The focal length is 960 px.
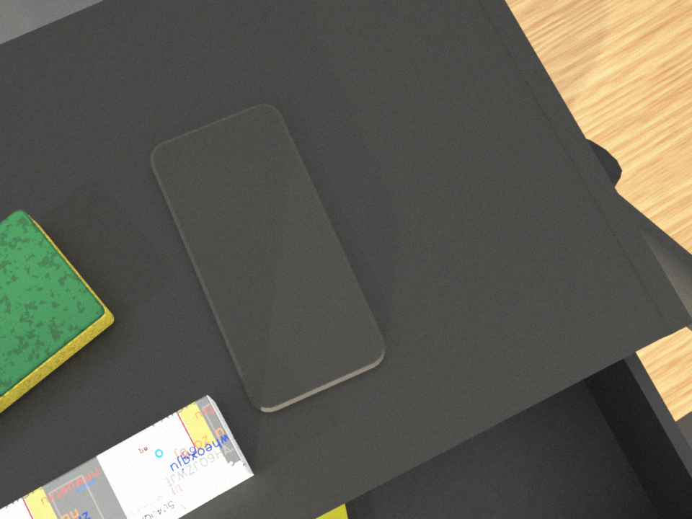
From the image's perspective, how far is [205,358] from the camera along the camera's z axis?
1.651ft

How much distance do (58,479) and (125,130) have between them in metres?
0.193

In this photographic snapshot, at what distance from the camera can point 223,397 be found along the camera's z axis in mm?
499

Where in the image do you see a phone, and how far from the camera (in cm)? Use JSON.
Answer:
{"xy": [267, 257], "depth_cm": 50.8}

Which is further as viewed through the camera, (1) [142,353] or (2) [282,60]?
(2) [282,60]

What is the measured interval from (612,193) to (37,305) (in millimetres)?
311

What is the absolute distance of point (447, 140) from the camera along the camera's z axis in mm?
536

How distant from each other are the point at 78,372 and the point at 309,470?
13.0cm

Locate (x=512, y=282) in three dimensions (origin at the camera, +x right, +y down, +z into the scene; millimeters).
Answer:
(90, 13, 519)

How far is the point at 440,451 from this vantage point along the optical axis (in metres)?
0.496

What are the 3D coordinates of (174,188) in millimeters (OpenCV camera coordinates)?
(-92, -38, 515)

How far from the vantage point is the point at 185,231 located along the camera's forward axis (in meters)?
0.510

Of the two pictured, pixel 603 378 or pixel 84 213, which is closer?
pixel 84 213

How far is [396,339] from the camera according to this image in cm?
50.9

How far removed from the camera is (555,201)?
1.739 feet

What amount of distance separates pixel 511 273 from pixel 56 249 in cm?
23.9

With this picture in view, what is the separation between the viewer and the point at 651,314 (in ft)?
1.697
